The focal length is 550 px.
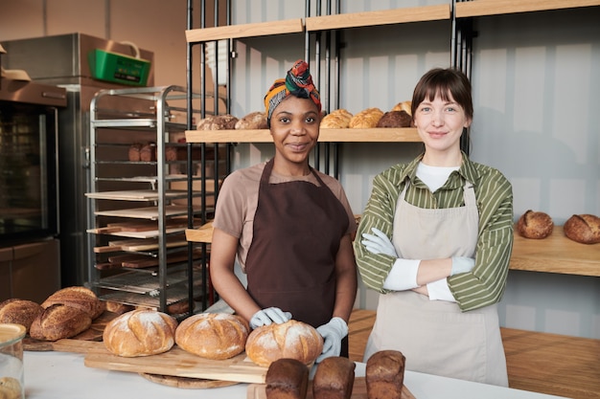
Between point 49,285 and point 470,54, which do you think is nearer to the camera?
point 470,54

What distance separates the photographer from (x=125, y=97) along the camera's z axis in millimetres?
3797

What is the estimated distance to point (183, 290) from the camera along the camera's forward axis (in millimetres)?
3096

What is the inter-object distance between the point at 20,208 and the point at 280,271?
8.86 feet

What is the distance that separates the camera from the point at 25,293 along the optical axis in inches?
137

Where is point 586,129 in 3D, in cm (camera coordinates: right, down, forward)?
(123, -30, 236)

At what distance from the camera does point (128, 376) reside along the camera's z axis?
1108 millimetres

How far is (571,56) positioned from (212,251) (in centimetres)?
181

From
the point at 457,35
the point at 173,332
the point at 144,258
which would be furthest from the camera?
the point at 144,258

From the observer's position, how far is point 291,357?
108 cm

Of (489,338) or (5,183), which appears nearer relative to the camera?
(489,338)

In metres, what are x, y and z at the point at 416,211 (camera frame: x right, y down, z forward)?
(0.33, 0.03, 1.53)

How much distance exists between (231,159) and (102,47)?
1.50 meters

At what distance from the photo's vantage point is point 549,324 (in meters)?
2.49

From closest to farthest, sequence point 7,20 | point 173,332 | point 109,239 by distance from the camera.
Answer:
point 173,332 → point 109,239 → point 7,20

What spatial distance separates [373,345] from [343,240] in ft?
1.05

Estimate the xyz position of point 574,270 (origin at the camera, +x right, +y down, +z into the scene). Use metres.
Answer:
(0.96, 0.25, 1.90)

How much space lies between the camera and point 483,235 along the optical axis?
1436 mm

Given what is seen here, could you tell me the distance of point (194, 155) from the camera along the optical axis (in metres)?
3.24

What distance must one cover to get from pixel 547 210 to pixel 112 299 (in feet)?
7.55

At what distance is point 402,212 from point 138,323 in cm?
78

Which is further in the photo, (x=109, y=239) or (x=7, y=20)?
(x=7, y=20)

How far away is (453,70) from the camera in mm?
1491
